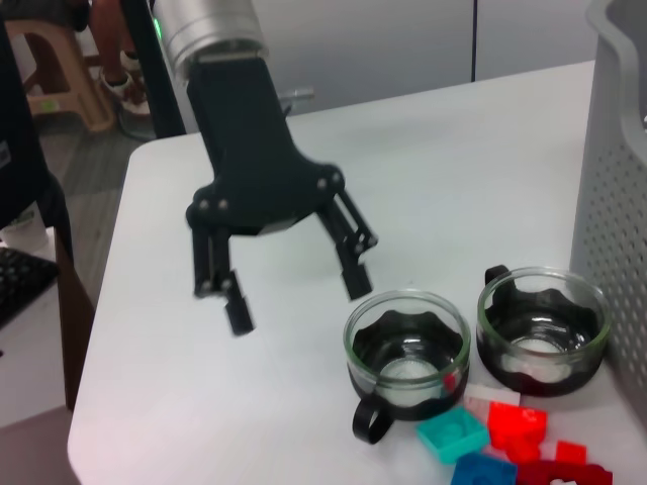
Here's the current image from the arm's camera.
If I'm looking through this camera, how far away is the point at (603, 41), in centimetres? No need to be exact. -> Roughly 32 cm.
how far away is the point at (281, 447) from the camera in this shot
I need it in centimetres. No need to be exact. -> It's roughly 38 cm from the lens.
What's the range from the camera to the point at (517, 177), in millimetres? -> Roughly 552 mm.
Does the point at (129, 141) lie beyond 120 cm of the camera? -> Yes.
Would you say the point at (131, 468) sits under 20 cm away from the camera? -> No.
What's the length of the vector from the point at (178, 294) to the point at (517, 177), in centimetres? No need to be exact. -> 31 cm or so.
